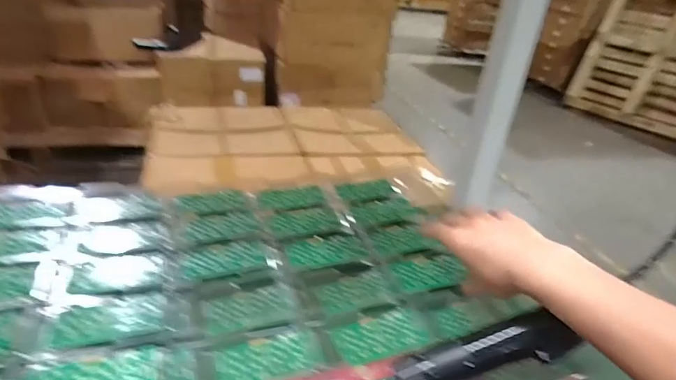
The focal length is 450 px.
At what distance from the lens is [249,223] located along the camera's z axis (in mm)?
576

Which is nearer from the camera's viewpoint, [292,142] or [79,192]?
[79,192]

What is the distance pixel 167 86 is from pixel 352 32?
0.967 m

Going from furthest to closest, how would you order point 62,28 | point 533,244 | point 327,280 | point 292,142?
point 62,28, point 292,142, point 327,280, point 533,244

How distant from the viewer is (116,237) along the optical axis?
52.1 cm

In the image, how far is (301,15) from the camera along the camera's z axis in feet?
7.147

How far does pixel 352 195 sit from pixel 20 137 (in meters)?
1.954

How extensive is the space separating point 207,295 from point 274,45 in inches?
90.94

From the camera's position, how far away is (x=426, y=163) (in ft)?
6.028

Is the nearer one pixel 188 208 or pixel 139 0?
pixel 188 208

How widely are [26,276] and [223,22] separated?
2425 millimetres

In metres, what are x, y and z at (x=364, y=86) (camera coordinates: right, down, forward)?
(0.146, -0.564, 2.422)

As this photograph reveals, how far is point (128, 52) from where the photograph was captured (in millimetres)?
2216

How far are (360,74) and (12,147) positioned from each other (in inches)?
66.02

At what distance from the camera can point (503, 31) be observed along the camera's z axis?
22.93 inches

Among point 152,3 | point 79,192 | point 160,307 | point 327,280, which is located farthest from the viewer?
point 152,3

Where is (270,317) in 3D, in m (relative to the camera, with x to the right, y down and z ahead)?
(-0.068, 0.128, 0.449)

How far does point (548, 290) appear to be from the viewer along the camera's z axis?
13.39 inches

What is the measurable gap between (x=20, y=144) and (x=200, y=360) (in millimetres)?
2078

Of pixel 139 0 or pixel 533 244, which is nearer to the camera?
pixel 533 244

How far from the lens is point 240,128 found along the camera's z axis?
1.890 meters

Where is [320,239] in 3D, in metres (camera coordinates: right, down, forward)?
(-0.022, 0.063, 0.560)

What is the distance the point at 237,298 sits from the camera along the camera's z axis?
47.3 centimetres
